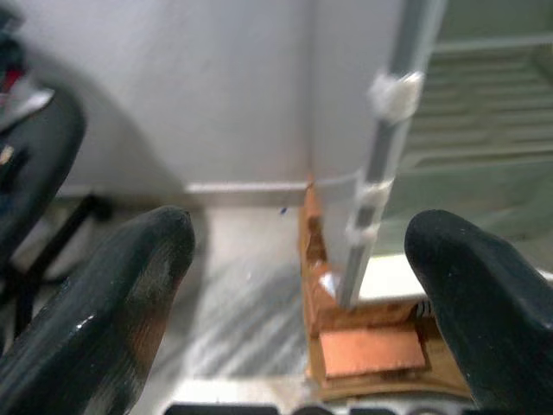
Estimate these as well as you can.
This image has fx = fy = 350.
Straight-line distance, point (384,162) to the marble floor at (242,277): 64.3 cm.
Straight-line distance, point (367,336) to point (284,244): 34.1 cm.
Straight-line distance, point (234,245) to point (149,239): 92.8 cm.
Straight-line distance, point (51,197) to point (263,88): 48.0 cm.
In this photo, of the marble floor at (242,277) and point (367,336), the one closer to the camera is point (367,336).
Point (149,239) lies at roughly 7.4 cm from the camera.
